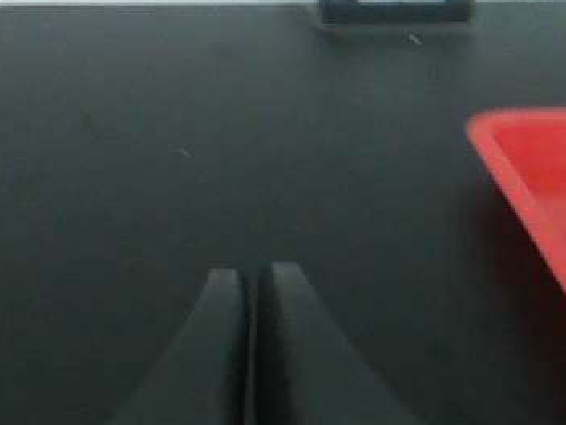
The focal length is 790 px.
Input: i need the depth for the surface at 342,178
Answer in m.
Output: I'd say 0.51 m.
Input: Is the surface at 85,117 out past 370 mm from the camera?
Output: Yes.
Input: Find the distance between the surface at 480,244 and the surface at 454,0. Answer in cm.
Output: The distance is about 39 cm.
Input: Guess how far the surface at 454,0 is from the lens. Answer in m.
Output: The camera is 0.76 m from the surface at 454,0.
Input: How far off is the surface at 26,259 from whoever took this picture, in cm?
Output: That's 43 cm.
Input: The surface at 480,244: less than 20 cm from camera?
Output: No.
